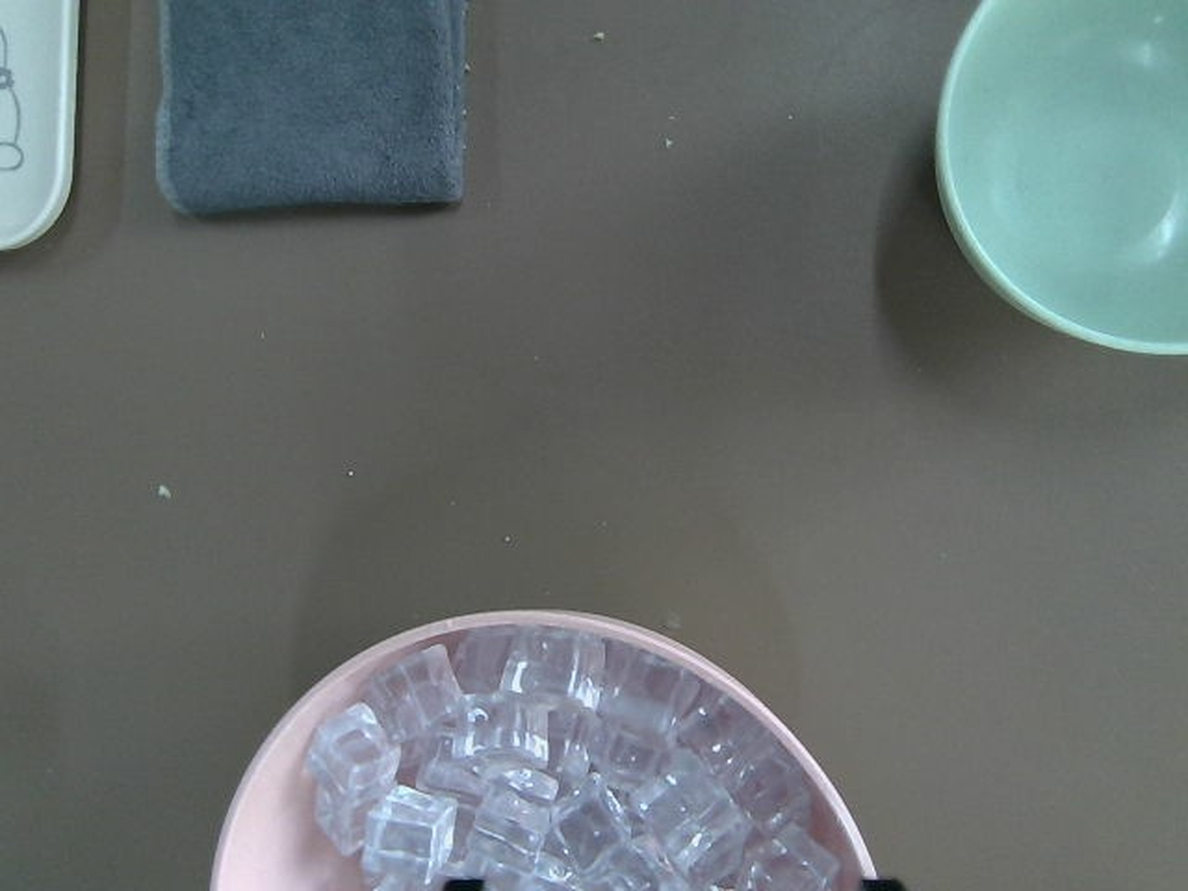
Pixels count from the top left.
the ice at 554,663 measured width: 0.020 m
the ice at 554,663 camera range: 0.250 m
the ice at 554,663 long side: 0.029 m
